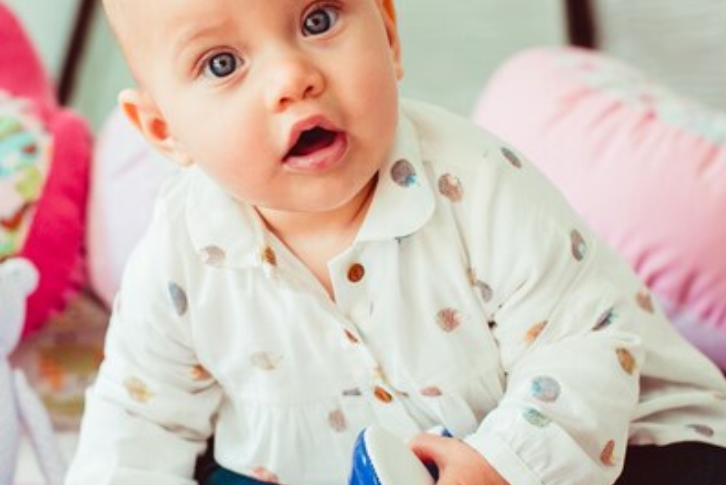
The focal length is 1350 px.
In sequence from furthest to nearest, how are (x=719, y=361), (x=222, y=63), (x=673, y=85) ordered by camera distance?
(x=673, y=85), (x=719, y=361), (x=222, y=63)

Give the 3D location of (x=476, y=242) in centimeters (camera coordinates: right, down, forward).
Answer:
(8, 0, 95)

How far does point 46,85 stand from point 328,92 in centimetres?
80

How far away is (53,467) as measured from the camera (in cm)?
114

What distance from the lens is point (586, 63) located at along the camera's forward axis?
1482 mm

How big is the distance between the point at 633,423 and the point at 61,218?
67 centimetres

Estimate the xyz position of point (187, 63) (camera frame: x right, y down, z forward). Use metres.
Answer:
(-0.12, -0.12, 0.89)

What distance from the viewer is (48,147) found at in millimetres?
1423

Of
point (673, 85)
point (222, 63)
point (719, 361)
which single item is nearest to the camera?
point (222, 63)

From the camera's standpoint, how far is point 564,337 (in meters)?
0.94

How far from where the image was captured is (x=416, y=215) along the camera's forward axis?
944mm

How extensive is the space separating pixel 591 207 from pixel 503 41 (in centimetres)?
48

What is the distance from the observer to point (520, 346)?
943 mm

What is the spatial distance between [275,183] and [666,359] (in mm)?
314

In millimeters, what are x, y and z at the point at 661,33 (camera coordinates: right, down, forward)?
(367, -257, 1687)

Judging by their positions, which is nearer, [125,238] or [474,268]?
[474,268]

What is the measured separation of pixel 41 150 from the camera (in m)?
1.41

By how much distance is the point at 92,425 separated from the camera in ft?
3.35

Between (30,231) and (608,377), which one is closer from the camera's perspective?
(608,377)

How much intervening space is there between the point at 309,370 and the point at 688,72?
884 mm

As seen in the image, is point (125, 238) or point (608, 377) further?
point (125, 238)

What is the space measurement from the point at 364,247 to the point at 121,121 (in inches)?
23.3

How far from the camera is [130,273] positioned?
103 centimetres
